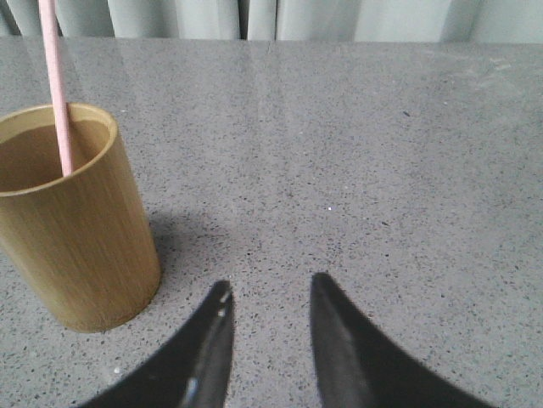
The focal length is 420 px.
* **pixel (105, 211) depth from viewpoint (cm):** 22.6
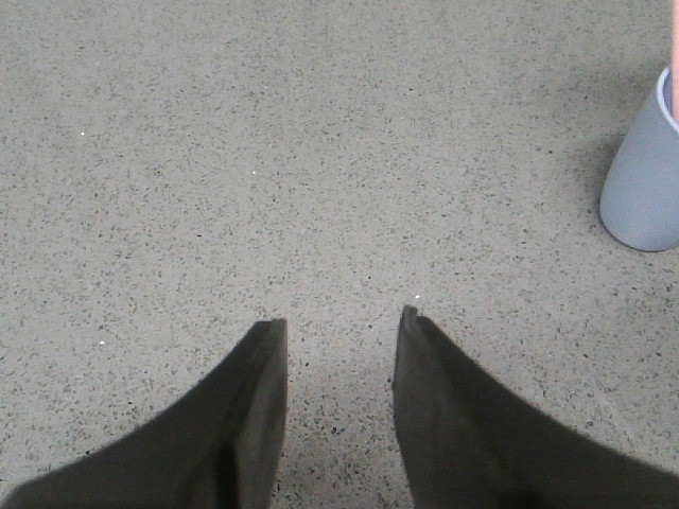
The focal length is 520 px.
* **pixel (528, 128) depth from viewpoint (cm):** 38.7
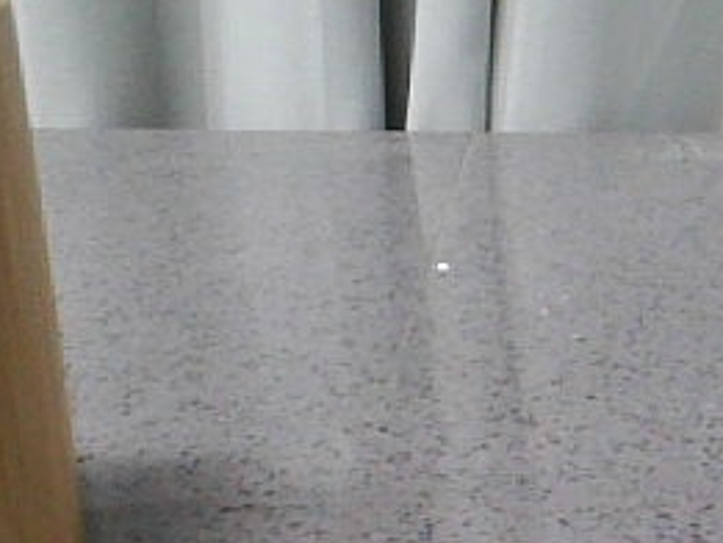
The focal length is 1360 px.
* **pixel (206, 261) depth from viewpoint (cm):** 51.4
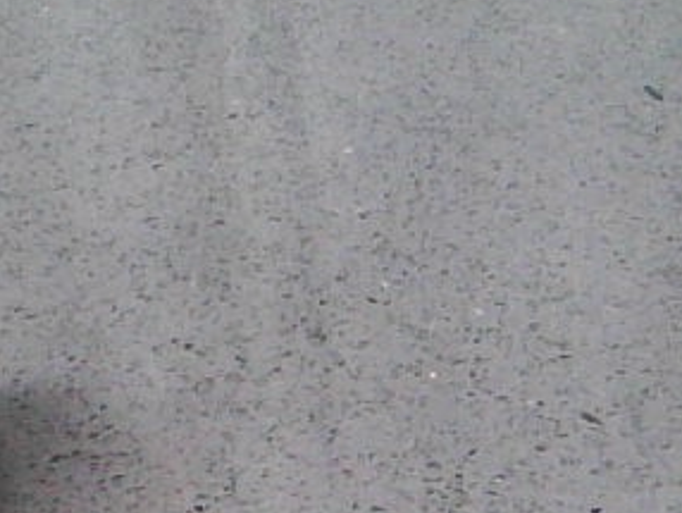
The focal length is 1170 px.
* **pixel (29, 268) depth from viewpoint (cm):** 38.6
